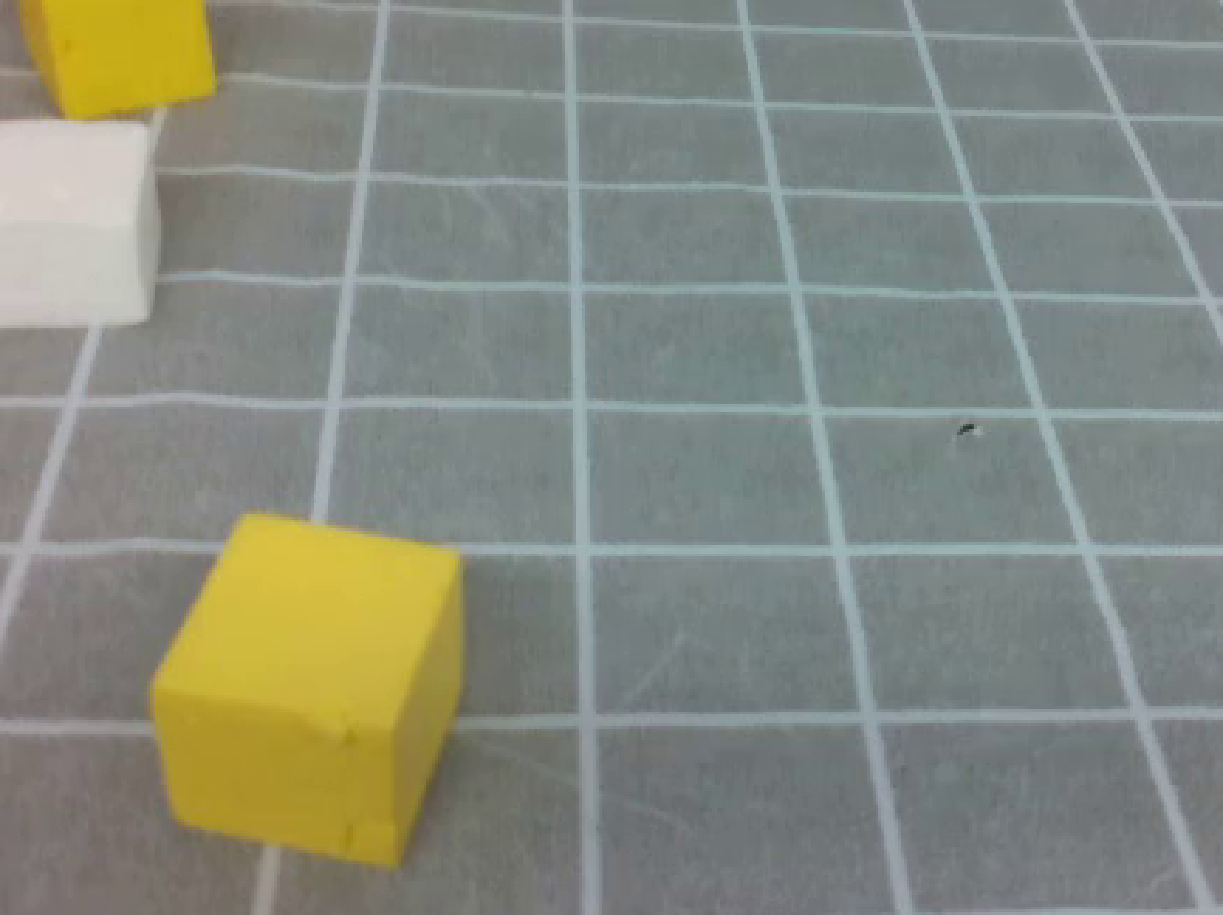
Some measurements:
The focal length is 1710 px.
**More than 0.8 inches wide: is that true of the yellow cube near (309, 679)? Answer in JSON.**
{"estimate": true}

